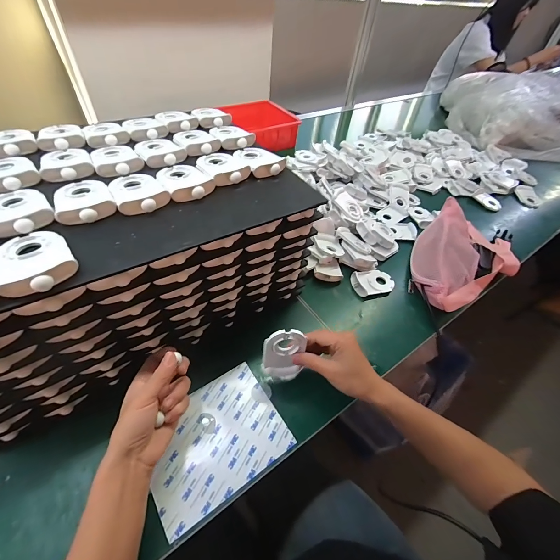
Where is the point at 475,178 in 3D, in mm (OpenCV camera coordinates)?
(625, -323, 914)

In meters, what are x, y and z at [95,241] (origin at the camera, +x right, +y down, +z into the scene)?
(-0.193, -0.040, 0.300)

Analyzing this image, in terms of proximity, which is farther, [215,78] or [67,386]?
[215,78]

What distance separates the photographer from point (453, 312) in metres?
0.522

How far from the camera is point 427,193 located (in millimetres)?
856

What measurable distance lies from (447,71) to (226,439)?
2435 millimetres

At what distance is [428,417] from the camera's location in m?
0.364

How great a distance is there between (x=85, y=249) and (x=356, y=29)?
51.20 inches

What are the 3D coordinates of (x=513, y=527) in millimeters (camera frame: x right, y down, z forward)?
(261, 276, 320)

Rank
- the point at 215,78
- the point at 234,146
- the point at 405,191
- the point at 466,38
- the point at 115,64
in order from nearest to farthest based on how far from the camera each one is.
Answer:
the point at 234,146, the point at 405,191, the point at 115,64, the point at 215,78, the point at 466,38

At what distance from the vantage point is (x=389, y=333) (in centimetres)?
51.6

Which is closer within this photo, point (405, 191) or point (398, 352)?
point (398, 352)

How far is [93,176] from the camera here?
1.221 feet

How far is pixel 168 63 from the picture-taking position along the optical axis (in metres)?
1.147

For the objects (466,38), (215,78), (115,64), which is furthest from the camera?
(466,38)

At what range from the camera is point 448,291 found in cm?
52.0

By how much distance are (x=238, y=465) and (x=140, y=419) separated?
0.452 ft

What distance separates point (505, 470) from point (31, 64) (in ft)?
6.169

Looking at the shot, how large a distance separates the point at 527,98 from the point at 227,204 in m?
1.408

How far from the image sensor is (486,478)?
1.105 feet

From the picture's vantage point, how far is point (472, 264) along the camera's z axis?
569 millimetres

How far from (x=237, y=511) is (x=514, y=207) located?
1035 millimetres

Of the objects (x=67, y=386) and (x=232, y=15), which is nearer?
(x=67, y=386)
